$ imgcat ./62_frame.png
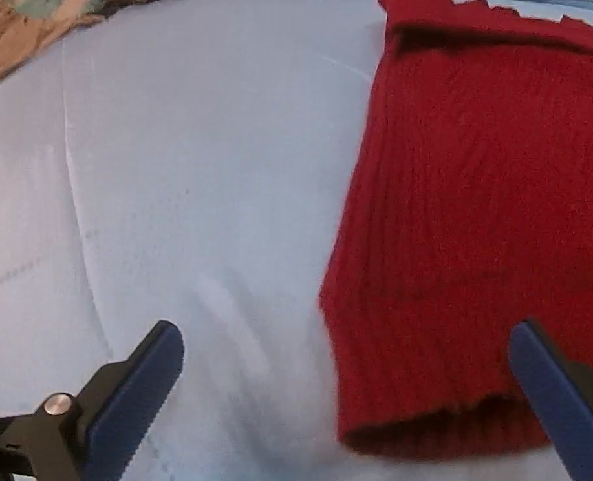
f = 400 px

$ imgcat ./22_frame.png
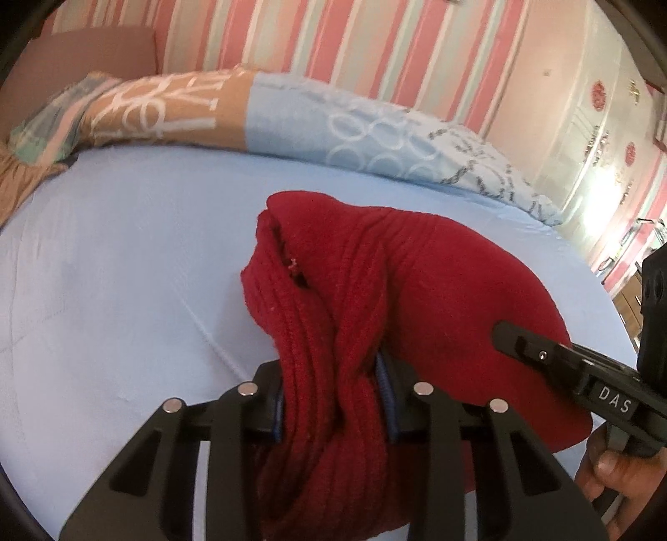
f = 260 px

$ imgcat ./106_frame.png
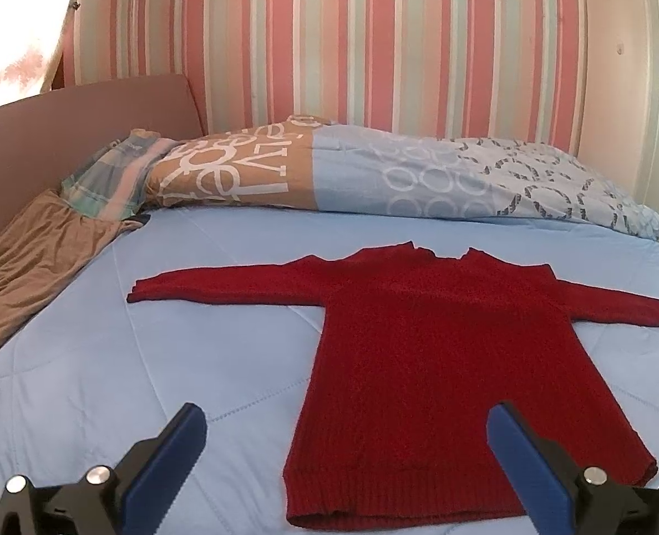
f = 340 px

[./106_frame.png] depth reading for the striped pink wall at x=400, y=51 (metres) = 1.494
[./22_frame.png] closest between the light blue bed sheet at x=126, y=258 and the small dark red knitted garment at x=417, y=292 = small dark red knitted garment
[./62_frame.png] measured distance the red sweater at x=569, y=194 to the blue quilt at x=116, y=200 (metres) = 0.247
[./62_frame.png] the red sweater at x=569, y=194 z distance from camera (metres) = 0.166
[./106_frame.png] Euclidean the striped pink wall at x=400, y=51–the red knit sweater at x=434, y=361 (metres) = 1.671
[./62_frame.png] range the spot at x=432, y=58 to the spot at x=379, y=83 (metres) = 0.082
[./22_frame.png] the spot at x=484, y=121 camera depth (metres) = 1.309
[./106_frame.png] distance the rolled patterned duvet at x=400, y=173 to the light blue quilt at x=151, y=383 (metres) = 0.775
